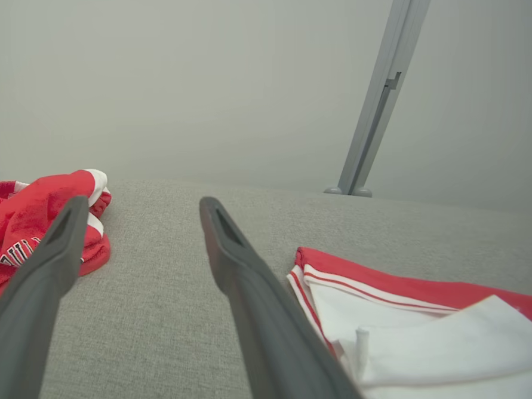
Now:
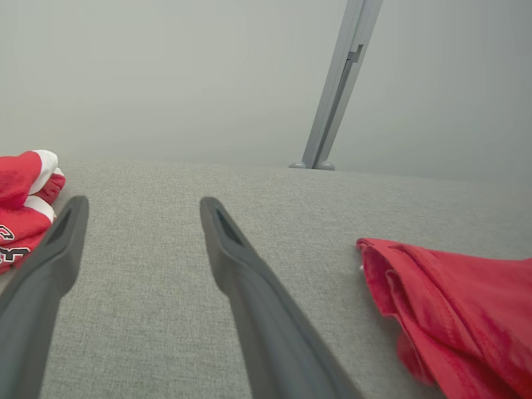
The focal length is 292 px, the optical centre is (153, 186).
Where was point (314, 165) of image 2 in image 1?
[351, 191]
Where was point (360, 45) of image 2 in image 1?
[398, 73]
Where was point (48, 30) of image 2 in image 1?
[92, 57]
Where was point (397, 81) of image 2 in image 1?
[437, 108]
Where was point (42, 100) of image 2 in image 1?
[83, 121]
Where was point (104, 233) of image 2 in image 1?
[148, 249]
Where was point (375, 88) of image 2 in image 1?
[413, 115]
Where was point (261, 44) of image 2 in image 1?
[296, 71]
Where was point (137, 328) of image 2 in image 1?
[183, 339]
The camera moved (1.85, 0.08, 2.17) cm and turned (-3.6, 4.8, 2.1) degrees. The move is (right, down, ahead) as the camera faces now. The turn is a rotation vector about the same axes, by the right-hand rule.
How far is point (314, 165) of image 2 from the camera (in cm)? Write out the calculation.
Match in image 1: (351, 191)
Lens distortion: small
With the camera's turn undone = (351, 191) rotated by (3.6, -4.8, -2.1) degrees = (317, 166)
Parallax in x = 317 - 314 = 3 px, too small to triangulate
Depth by eye ≈ 71.0 cm
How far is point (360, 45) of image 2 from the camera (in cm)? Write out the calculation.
Match in image 1: (398, 73)
Lens distortion: too large to triangulate
Depth by eye ≈ 57.0 cm
